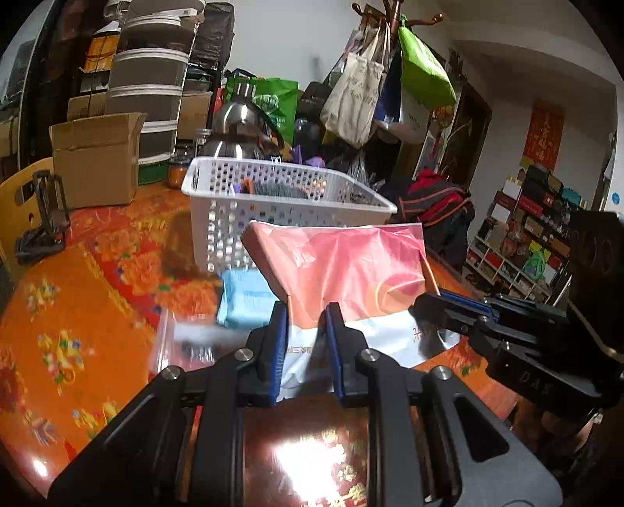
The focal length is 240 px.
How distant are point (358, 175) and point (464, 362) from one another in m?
0.889

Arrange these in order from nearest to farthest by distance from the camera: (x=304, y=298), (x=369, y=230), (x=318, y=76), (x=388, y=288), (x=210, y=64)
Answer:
(x=304, y=298), (x=388, y=288), (x=369, y=230), (x=210, y=64), (x=318, y=76)

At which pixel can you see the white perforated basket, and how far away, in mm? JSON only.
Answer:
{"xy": [234, 218], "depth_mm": 262}

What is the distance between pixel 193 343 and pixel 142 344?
0.062 metres

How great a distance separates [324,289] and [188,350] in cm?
15.6

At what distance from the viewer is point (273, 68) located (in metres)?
1.188

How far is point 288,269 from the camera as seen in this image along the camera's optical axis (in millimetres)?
133

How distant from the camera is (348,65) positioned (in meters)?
0.764

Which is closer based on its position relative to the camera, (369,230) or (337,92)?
(369,230)

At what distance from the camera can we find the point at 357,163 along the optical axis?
100.9 cm

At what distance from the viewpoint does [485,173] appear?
2403 millimetres

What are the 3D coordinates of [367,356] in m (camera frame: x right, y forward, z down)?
(0.021, 0.074, 0.038)

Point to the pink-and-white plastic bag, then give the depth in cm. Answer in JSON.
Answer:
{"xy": [343, 265], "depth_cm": 14.5}

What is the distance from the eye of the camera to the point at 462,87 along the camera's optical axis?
5.615 ft

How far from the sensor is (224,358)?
0.075 metres

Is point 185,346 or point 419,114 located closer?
point 185,346

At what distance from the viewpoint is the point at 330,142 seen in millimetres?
1220

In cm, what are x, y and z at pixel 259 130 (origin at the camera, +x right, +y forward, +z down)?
(-10.2, 47.5, -25.4)

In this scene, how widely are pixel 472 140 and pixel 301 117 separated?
2.451m
